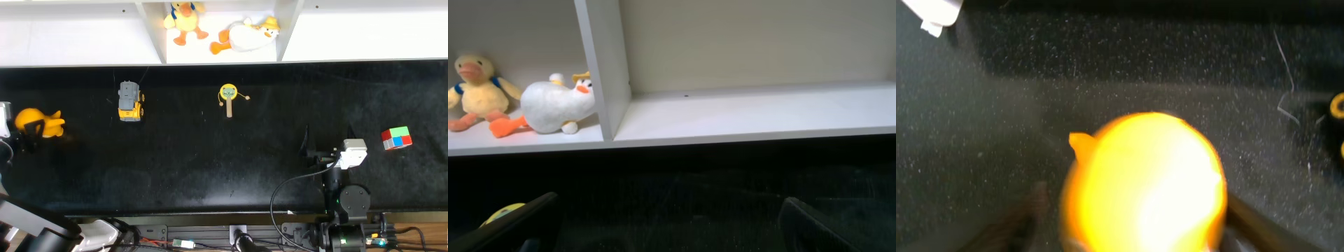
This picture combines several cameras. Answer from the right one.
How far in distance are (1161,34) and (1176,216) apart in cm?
22.6

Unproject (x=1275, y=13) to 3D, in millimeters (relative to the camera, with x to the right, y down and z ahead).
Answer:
(184, -129, 257)

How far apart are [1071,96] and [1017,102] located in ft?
0.179

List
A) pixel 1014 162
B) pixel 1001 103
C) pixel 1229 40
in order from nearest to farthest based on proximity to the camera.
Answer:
pixel 1014 162, pixel 1001 103, pixel 1229 40

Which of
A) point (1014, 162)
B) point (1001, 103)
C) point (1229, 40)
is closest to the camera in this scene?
point (1014, 162)

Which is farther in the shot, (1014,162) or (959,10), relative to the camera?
(959,10)

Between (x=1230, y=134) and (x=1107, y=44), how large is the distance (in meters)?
0.155

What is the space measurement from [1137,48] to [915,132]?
0.776 feet

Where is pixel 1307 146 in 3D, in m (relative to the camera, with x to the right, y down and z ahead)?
(0.177, 0.018, 0.206)

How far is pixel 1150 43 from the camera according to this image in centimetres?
24.7

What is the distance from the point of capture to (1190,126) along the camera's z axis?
215 millimetres

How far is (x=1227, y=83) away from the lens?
0.752 ft

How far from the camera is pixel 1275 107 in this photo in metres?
0.219

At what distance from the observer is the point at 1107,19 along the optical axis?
0.257 meters

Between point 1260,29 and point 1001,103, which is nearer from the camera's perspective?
point 1001,103

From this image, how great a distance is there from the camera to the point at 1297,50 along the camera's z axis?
0.241 m

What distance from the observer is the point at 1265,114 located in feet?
0.713

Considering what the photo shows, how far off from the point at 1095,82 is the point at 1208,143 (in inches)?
4.91

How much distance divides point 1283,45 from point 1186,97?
12.8 cm

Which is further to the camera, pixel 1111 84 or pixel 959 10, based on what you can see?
pixel 959 10

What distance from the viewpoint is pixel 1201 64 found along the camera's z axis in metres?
0.237

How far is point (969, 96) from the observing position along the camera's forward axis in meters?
0.228

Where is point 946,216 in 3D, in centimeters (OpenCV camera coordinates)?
(-14.3, 7.6, 19.1)
